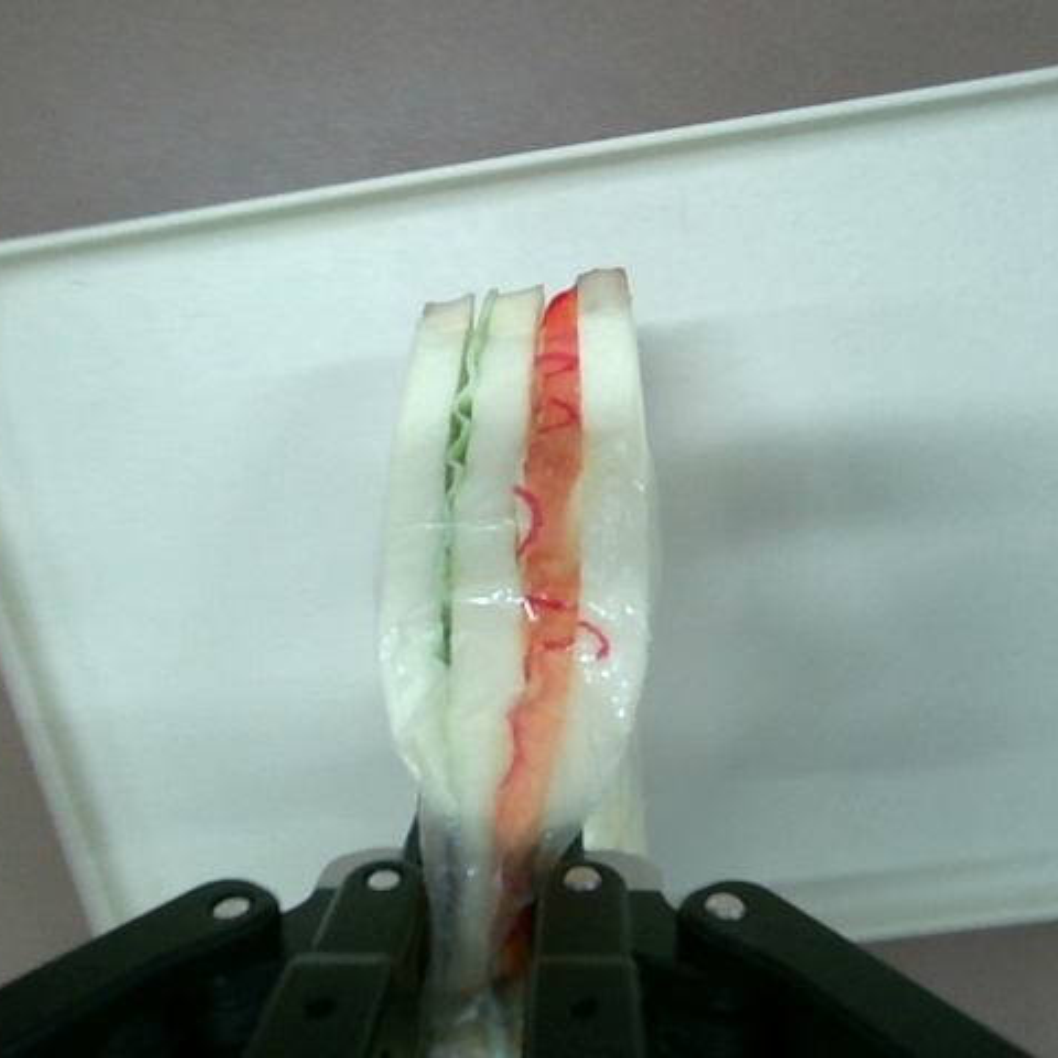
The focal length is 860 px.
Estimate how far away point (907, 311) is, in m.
0.249
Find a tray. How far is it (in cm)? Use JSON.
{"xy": [931, 309], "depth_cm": 24.9}
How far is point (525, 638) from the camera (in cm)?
13.6
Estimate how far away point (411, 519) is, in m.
0.149
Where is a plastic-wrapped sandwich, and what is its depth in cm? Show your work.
Location: (514, 594)
Edge pixels: (383, 656), (645, 664)
Size in pixels = sqrt((645 - 383)**2 + (664 - 656)**2) = 262 px
Physical size ~ 4.3 cm
Distance from the camera = focal length * physical size / size in pixels = 860 * 4.3 / 262 = 14.1 cm
